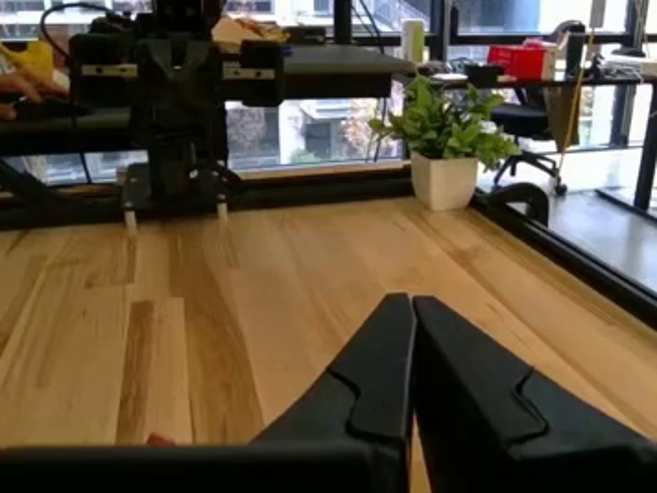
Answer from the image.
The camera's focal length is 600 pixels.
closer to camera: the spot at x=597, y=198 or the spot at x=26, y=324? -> It's the spot at x=26, y=324.
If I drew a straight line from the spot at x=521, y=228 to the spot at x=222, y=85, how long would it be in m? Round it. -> Around 0.4 metres.
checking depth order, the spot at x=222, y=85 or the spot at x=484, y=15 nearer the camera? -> The spot at x=222, y=85 is nearer.
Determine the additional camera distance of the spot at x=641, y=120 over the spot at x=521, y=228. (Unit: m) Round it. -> The spot at x=641, y=120 sits 3.6 metres further back.
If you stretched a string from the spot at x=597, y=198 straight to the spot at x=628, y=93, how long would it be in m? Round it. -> ~1.1 metres
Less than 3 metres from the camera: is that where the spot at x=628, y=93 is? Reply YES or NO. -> NO
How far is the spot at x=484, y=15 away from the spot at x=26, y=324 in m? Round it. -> ~4.2 metres
